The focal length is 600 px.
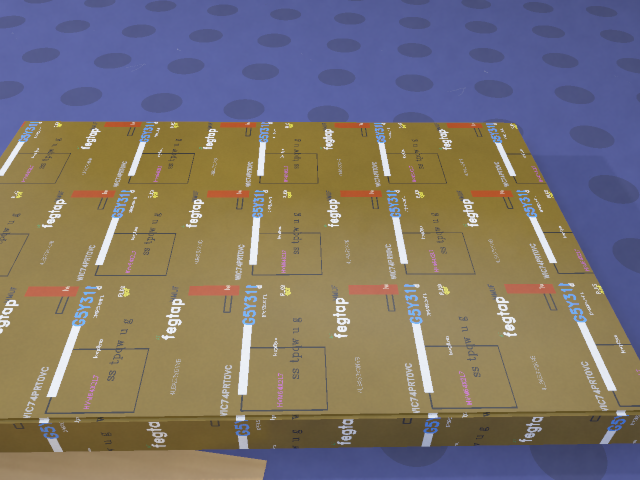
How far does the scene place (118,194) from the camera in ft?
0.811

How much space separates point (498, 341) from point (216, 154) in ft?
0.488

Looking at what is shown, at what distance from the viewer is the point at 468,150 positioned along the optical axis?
0.910 feet

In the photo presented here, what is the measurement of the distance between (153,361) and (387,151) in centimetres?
14.6

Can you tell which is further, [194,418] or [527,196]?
[527,196]

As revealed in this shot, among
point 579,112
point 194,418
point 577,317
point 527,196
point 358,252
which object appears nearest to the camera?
point 194,418

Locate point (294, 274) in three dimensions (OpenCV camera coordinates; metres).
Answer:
(-0.009, 0.012, 0.214)

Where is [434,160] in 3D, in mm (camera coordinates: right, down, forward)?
(52, -36, 271)

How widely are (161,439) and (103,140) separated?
0.510ft

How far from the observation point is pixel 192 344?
0.190 m

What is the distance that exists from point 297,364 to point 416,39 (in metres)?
0.299

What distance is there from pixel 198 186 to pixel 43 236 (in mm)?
63

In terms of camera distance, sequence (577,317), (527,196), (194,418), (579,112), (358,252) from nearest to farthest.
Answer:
(194,418)
(577,317)
(358,252)
(527,196)
(579,112)

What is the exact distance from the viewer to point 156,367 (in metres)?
0.183

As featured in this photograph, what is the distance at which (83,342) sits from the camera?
189 millimetres

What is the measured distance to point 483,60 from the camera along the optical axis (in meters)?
0.391

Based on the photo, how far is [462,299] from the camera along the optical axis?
207mm

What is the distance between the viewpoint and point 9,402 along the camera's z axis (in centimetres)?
17.3

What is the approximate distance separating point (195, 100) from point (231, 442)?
221 mm

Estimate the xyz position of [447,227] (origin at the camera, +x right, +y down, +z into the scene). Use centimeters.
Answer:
(5.0, -0.5, 23.5)

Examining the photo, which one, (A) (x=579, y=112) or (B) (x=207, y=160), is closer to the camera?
(B) (x=207, y=160)

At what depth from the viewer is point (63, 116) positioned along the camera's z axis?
0.327 metres

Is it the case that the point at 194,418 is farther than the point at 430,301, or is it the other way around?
the point at 430,301
